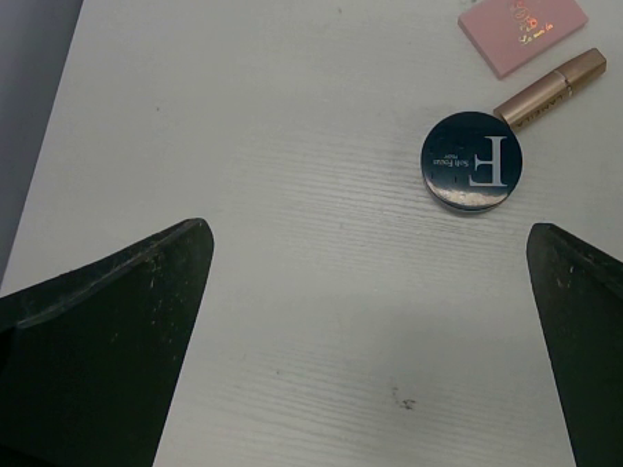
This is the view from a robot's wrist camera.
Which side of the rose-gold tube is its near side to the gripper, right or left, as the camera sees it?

left

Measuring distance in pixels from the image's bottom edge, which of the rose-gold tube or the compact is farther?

the rose-gold tube

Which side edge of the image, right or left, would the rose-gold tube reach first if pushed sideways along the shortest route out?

right

